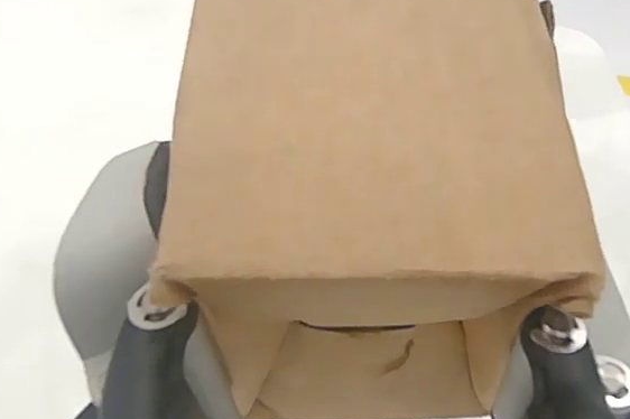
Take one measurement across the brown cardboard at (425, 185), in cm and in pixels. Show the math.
Real span ≈ 7.1 cm
Opposite edges: (167, 194), (583, 180)
Span in pixels = √((583 - 167)² + (194 - 180)²) = 416 px
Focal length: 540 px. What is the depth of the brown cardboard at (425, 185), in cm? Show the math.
Distance from the camera = focal length · real span / span in pixels = 540 · 7.1 / 416 = 9.2 cm
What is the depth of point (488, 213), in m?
0.087
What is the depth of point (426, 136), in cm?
9.6
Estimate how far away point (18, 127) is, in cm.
35.1
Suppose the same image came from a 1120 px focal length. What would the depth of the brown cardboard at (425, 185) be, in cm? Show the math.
Distance from the camera = focal length · real span / span in pixels = 1120 · 7.1 / 416 = 19.1 cm
